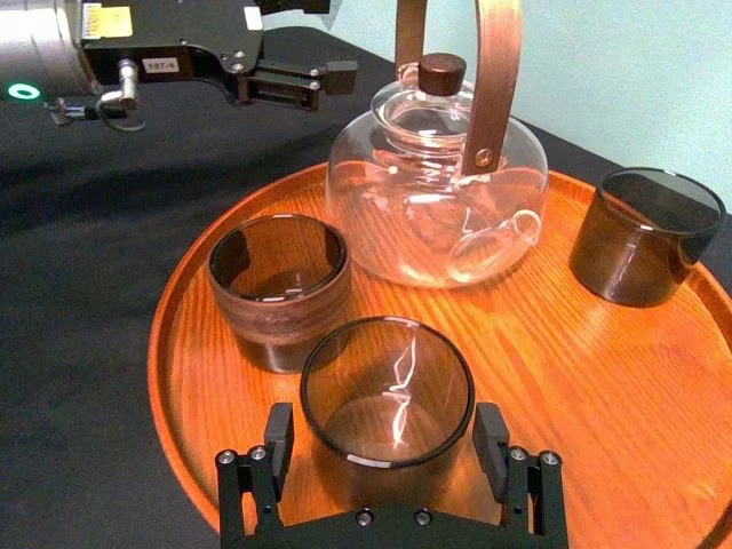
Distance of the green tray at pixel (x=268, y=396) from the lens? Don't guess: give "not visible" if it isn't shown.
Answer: not visible
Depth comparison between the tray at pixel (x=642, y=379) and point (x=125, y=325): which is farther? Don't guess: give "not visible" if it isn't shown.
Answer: point (x=125, y=325)
